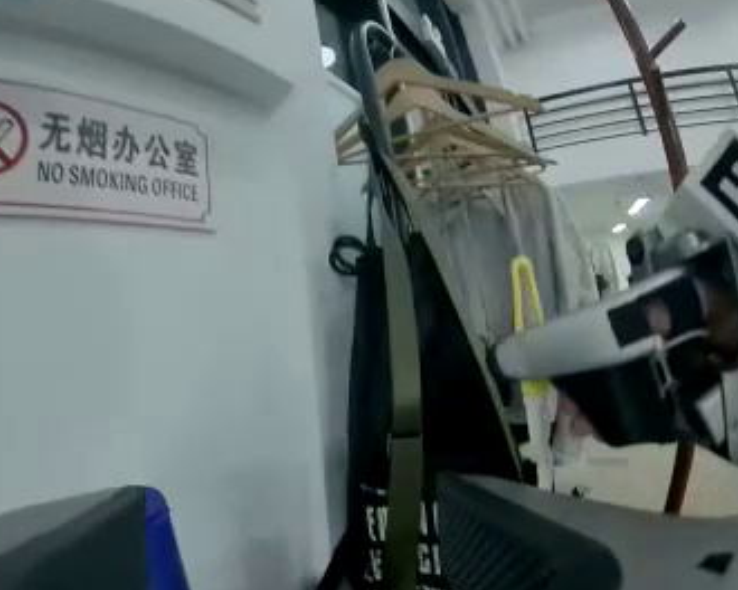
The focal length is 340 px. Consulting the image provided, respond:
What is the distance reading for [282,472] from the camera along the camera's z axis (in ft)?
1.08

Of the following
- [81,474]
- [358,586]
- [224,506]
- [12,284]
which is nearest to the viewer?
[12,284]

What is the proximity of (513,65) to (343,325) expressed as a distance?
508.7cm

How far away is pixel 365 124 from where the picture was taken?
414 mm

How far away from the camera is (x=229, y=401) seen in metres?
0.29

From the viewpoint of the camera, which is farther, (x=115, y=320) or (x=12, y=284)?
(x=115, y=320)

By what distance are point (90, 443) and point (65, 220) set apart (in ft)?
0.56

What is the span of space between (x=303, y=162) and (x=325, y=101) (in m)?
0.11

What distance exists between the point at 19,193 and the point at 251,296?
228 mm

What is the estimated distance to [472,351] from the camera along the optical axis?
0.34m

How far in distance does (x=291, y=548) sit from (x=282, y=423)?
0.521ft

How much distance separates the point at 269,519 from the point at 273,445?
8.4 cm

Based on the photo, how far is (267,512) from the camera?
307 millimetres

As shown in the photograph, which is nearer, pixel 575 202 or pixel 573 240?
pixel 573 240

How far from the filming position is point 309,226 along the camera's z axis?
1.325 ft

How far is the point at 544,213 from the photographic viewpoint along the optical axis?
895mm

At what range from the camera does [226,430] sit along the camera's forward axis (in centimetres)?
28.4

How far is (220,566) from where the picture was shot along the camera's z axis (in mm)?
252

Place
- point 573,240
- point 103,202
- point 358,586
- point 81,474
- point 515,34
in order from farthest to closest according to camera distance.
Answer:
point 515,34
point 573,240
point 358,586
point 103,202
point 81,474

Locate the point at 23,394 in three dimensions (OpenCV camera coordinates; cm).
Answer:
(-22.4, 6.6, 14.5)

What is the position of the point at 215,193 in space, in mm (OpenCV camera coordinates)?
(-150, -105, 307)

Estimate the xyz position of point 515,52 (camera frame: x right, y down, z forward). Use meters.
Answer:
(2.060, -3.179, 3.952)
